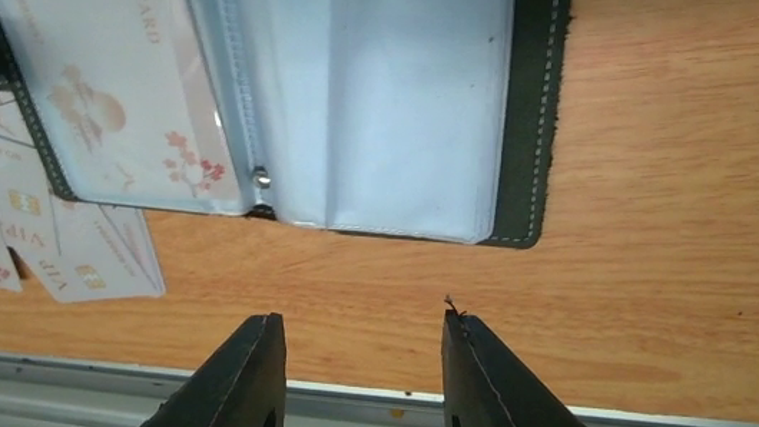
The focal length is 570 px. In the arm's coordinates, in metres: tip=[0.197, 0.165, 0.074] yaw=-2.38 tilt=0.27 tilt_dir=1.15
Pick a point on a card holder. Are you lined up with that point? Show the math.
Card holder: at (355, 73)
Going straight down, the gripper lands at: (421, 161)
Gap right in the picture ≈ -0.016 m
Gap up in the picture ≈ 0.022 m
Picture right, in the arm's axes = (cos(yaw), sin(yaw)) = (cos(-2.38), sin(-2.38)) = (-0.724, -0.690)
Picture up, in the arm's axes = (-sin(yaw), cos(yaw)) = (0.690, -0.724)
Move = gap right × picture right + gap up × picture up = -0.016 × (-0.724, -0.690) + 0.022 × (0.690, -0.724) = (0.027, -0.005) m
New position = tip + move = (0.197, 0.165) + (0.027, -0.005) = (0.224, 0.160) m
Distance to move = √(0.027² + (-0.005)²) = 0.027 m
Lined up (within 0.02 m)? 0.027 ≥ 0.02, so no
